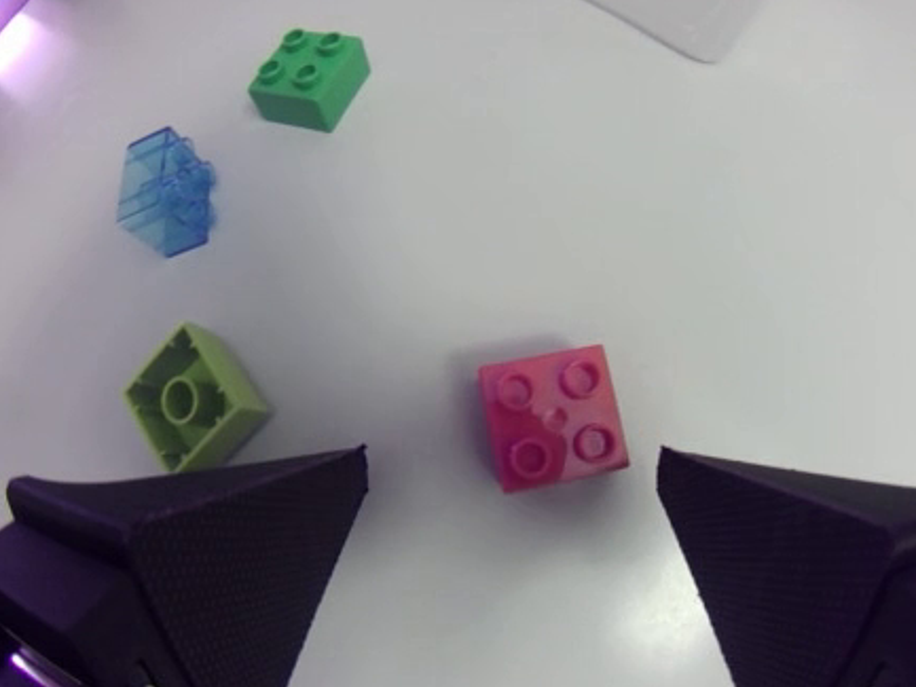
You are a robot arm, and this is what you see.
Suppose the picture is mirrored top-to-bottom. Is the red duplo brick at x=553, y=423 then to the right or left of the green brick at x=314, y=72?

Right.

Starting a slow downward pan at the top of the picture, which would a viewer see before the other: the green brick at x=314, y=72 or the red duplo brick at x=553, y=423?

The green brick.

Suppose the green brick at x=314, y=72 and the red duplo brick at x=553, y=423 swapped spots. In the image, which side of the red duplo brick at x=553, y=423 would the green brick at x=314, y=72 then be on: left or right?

Right.

